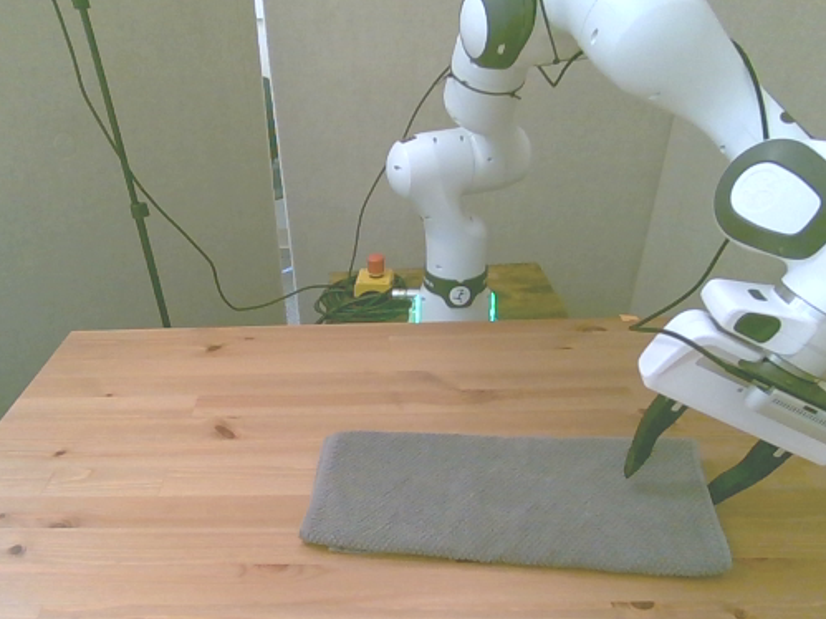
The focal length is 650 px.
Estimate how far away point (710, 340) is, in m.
0.540
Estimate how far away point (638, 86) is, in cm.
65.0
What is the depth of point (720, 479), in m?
0.633
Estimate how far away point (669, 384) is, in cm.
57.0
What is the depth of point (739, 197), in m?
0.538
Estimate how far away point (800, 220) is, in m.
0.501
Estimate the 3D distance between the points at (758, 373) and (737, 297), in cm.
7.6
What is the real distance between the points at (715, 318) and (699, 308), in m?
0.021
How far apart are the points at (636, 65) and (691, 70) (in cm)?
5.2
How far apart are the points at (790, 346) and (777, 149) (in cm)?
15.8
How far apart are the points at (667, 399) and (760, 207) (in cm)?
17.6
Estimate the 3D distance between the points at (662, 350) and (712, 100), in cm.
28.5
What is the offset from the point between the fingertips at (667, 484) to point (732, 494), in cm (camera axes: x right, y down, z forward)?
5.3, 0.6, -2.0
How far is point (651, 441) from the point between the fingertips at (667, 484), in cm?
6.4
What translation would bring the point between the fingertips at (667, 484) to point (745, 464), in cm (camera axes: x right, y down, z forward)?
5.8, -2.4, -3.3
